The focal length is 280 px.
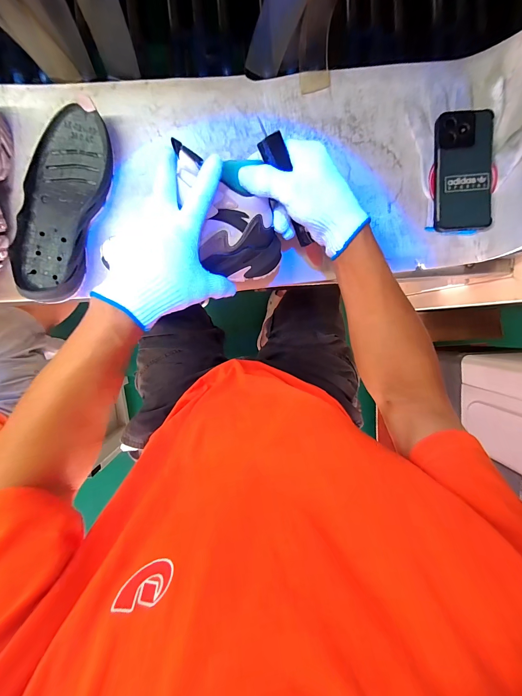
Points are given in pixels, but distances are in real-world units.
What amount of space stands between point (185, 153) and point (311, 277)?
23.0 cm

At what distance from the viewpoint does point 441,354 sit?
2.519 feet

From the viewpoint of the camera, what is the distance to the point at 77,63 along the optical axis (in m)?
0.38

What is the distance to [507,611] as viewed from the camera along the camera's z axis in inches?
6.35

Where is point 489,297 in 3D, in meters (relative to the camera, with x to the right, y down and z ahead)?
(0.410, -0.091, 0.507)

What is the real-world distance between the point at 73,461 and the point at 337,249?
1.232 feet

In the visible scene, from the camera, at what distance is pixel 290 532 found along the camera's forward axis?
0.23 metres

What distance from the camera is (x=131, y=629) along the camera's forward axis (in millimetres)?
180

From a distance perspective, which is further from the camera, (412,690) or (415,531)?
(415,531)

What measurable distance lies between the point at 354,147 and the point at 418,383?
1.174 ft

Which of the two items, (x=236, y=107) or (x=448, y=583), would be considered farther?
(x=236, y=107)

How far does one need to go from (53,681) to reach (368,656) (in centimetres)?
17.8

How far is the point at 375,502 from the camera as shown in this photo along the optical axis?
231 mm

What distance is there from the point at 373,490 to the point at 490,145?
1.666ft

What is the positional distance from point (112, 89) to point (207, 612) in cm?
60.3

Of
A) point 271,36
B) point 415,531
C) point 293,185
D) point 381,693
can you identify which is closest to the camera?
point 381,693

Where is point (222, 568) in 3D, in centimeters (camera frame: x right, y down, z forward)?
(-2.8, 16.0, 20.5)

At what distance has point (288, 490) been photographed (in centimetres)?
26.5

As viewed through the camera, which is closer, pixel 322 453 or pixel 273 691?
pixel 273 691

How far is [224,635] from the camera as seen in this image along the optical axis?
0.545ft

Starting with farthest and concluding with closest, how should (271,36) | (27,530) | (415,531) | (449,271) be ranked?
(449,271) > (271,36) > (27,530) > (415,531)

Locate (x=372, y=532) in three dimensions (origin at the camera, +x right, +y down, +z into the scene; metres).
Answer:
(0.083, 0.138, 0.212)

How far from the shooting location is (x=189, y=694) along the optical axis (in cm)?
14.7
